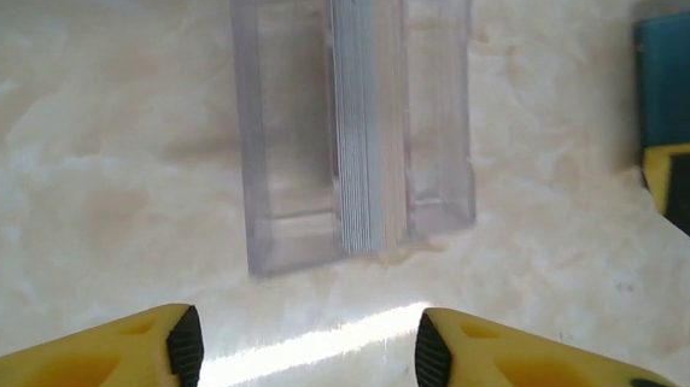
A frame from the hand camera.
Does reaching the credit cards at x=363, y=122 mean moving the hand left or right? right
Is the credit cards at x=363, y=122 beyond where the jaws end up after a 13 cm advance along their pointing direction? no
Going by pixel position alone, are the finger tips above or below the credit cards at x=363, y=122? below
